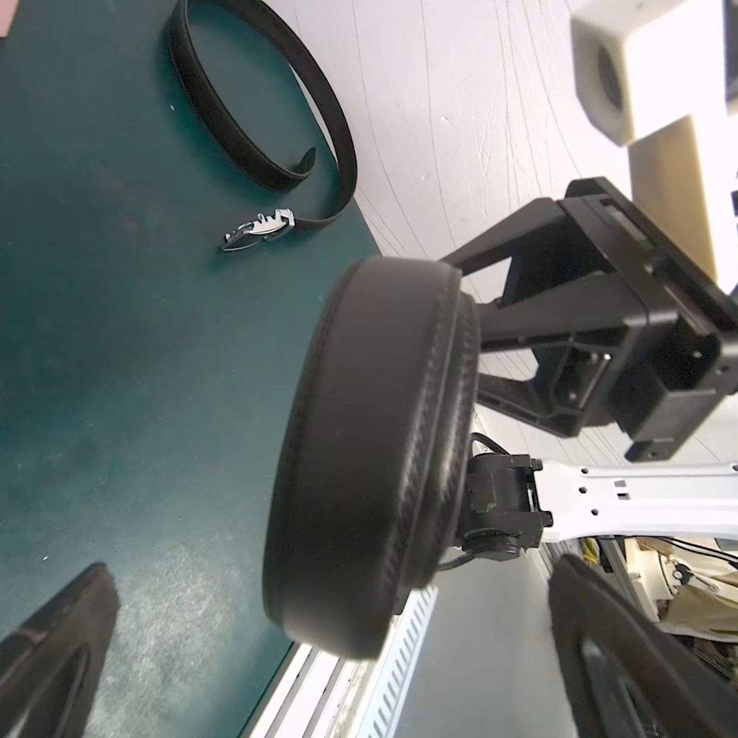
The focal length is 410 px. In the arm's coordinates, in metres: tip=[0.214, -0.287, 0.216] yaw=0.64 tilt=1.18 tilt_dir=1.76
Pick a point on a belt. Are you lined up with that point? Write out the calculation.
Belt: pixel (271, 175)
Going straight down, the gripper lands at: (273, 595)
Error right in the image ~ 0.106 m
Error up in the image ~ 0.387 m
Image right, in the arm's axes = (cos(yaw), sin(yaw)) = (cos(0.64), sin(0.64)) = (0.802, 0.597)
Image up, in the arm's axes = (-sin(yaw), cos(yaw)) = (-0.597, 0.802)
Move = error right * image right + error up * image up = 0.106 * (0.802, 0.597) + 0.387 * (-0.597, 0.802) = (-0.146, 0.374) m
Goal = tip + move = (0.214, -0.287) + (-0.146, 0.374) = (0.068, 0.087) m
Distance to move = sqrt((-0.146)**2 + 0.374**2) = 0.401 m
Lined up (within 0.02 m)? 0.401 >= 0.02, so no
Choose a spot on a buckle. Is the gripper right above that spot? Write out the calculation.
Buckle: pixel (271, 226)
Going straight down, the gripper lands at: (273, 595)
Error right in the image ~ 0.102 m
Error up in the image ~ 0.302 m
Image right, in the arm's axes = (cos(yaw), sin(yaw)) = (cos(0.64), sin(0.64)) = (0.802, 0.597)
Image up, in the arm's axes = (-sin(yaw), cos(yaw)) = (-0.597, 0.802)
Move = error right * image right + error up * image up = 0.102 * (0.802, 0.597) + 0.302 * (-0.597, 0.802) = (-0.098, 0.303) m
Goal = tip + move = (0.214, -0.287) + (-0.098, 0.303) = (0.116, 0.016) m
Distance to move = sqrt((-0.098)**2 + 0.303**2) = 0.318 m
Lined up (within 0.02 m)? 0.318 >= 0.02, so no
